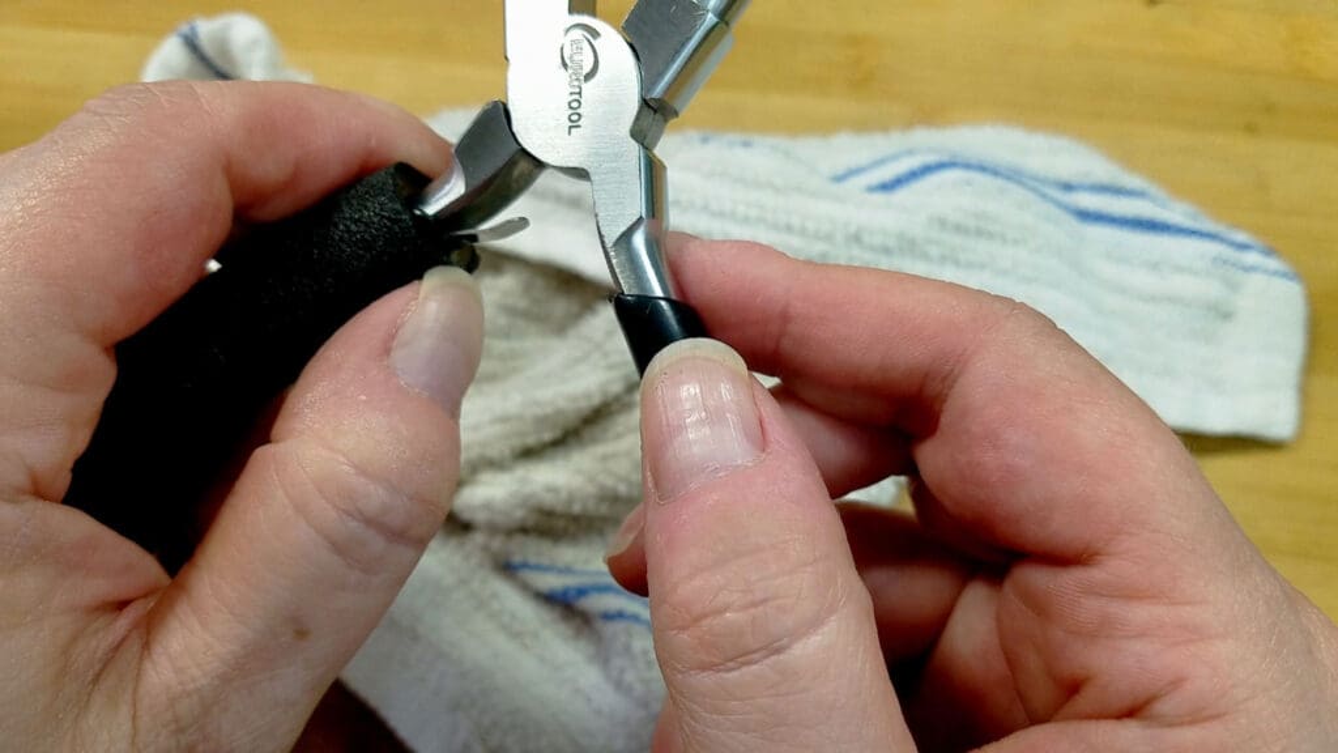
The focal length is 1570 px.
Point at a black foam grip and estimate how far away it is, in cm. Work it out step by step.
Position in the image: (242, 351)
Edges: (90, 511), (414, 173)
Size in the image = sqrt((414 - 90)^2 + (511 - 173)^2) = 468 px
Actual size ≈ 5.6 cm
Distance = focal length * actual size / size in the image = 1570 * 5.6 / 468 = 18.8 cm
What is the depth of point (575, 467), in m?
0.24
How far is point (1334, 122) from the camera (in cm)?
27.0
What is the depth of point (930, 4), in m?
0.28
